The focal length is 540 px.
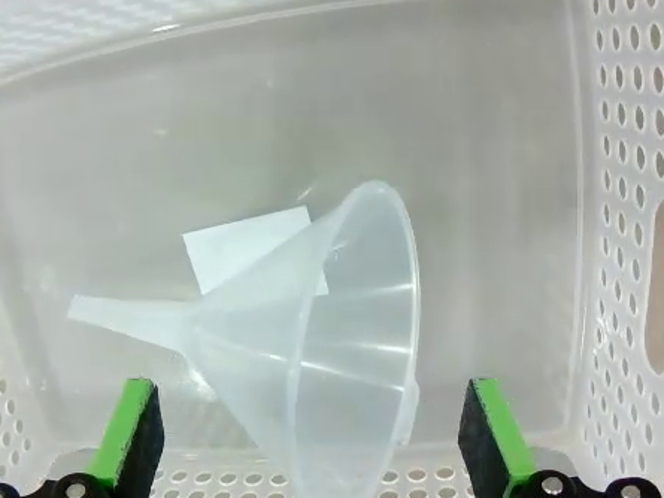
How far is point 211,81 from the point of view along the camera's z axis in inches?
7.43

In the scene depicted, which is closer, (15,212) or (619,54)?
(619,54)

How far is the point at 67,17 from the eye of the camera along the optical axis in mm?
137

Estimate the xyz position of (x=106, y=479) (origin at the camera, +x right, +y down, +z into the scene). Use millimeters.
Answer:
(-44, 46, 94)

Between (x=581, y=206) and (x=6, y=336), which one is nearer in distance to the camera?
(x=581, y=206)

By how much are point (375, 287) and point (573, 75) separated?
111mm

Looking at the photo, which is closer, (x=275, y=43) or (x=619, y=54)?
(x=619, y=54)

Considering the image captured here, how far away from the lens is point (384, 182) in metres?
0.20

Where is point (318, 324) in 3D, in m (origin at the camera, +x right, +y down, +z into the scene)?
(-0.005, 0.030, 0.216)

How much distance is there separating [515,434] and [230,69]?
0.15m

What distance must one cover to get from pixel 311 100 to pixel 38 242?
0.14 meters

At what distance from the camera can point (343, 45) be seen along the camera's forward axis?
0.18 metres

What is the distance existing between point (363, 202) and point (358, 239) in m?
0.01

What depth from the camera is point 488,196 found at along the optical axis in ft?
0.64

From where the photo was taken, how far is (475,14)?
6.85 inches

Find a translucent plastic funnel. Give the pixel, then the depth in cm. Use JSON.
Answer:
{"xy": [324, 327], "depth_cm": 21.6}

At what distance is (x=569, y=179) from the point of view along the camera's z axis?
0.19 meters

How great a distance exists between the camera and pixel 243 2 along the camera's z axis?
0.547 feet
